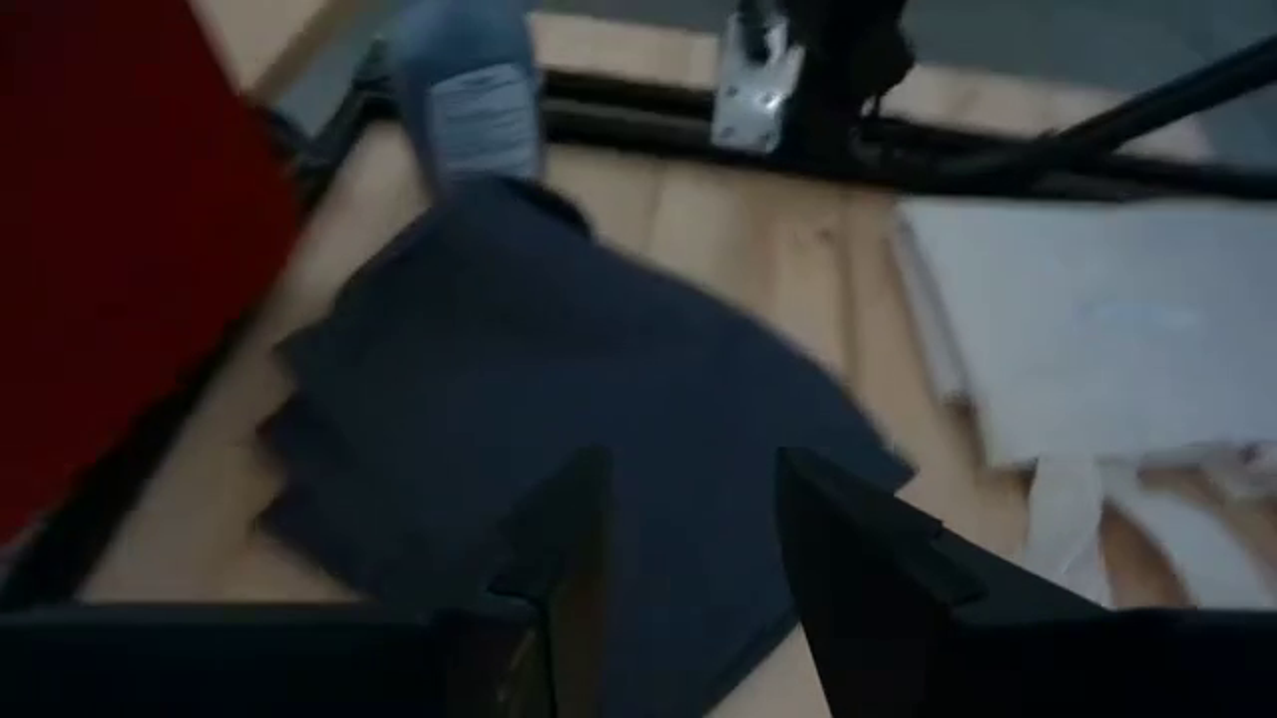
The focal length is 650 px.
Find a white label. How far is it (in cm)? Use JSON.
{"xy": [485, 136], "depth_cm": 41.3}
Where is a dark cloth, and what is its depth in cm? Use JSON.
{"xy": [507, 348], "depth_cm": 35.9}
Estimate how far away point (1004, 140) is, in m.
0.526
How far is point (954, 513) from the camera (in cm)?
36.9
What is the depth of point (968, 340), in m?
0.398
